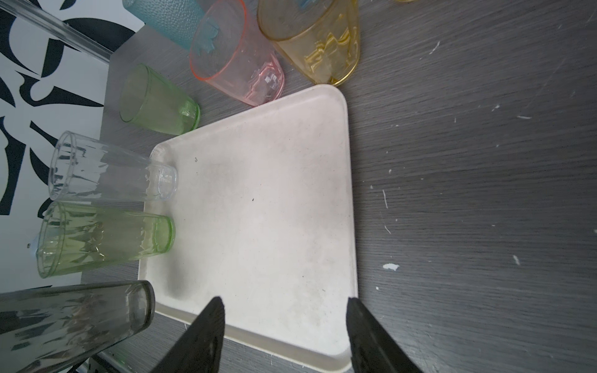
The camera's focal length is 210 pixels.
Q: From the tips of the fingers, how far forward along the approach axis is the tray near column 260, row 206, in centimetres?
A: Close to 16.5 cm.
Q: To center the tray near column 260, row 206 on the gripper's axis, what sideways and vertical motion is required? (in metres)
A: Shift 0.040 m to the left and 0.051 m down.
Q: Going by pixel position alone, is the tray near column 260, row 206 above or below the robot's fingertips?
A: The tray near column 260, row 206 appears above the robot's fingertips in the 2D image.
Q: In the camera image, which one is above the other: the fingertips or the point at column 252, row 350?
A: In the camera image, the fingertips are above the point at column 252, row 350.
